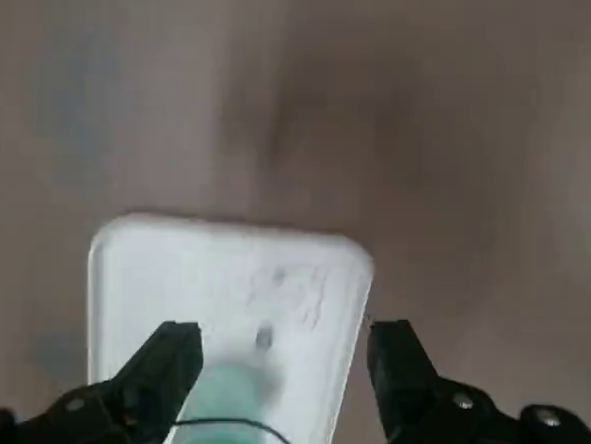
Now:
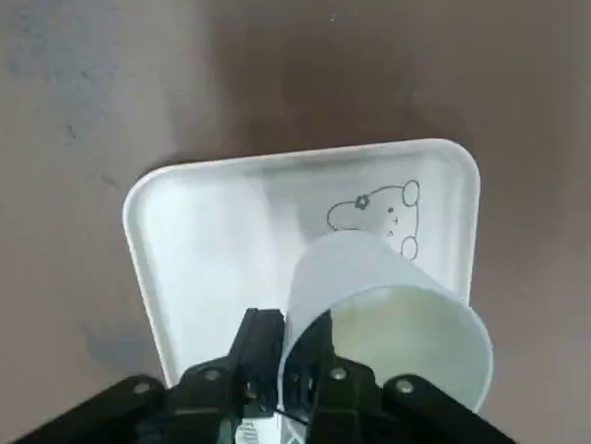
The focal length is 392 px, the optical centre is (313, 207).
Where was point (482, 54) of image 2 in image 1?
[391, 182]
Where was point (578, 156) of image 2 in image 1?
[454, 270]
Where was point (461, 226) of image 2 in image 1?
[355, 304]
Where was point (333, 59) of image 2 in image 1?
[280, 161]
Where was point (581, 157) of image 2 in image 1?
[456, 271]
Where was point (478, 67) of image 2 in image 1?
[387, 190]
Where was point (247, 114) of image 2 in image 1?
[207, 186]
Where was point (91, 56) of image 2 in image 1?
[99, 119]
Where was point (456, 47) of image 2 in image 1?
[372, 173]
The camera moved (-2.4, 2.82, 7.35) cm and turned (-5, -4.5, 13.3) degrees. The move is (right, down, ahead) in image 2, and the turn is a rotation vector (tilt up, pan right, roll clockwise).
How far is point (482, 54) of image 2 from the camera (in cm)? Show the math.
Match in image 1: (391, 182)
Lens distortion: small
Corrected for the turn = (391, 182) rotated by (5, 4.5, -13.3) degrees = (412, 125)
Disparity in y = 125 - 54 = 71 px
Pixels from centre = 125 - 207 = -82 px
Depth = (focal length * move down - pixels from centre * move ahead) / disparity = (392 * 2.82 - (-82) * 7.35) / 71 = (1105.44 - (-602.7)) / 71 = 1708.14 / 71 = 24.1 cm
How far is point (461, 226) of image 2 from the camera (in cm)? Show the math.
Match in image 1: (355, 304)
Lens distortion: small
Corrected for the turn = (355, 304) rotated by (5, 4.5, -13.3) degrees = (403, 254)
Disparity in x = 403 - 461 = -58 px
Pixels from centre = 403 - 313 = 90 px
Depth = (focal length * move right - pixels from centre * move ahead) / disparity = (392 * (-2.4) - 90 * 7.35) / (-58) = (-940.8 - 661.5) / (-58) = -1602.3 / (-58) = 27.6 cm
